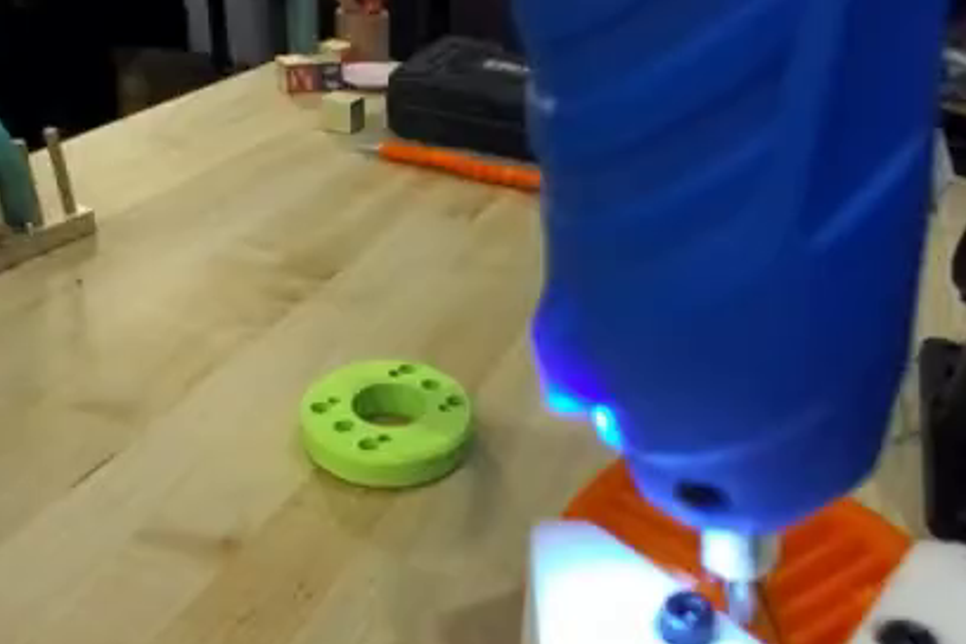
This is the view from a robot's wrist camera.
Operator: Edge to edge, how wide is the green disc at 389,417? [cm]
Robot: Approximately 8.4 centimeters
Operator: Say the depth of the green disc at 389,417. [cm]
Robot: Approximately 45.6 centimeters
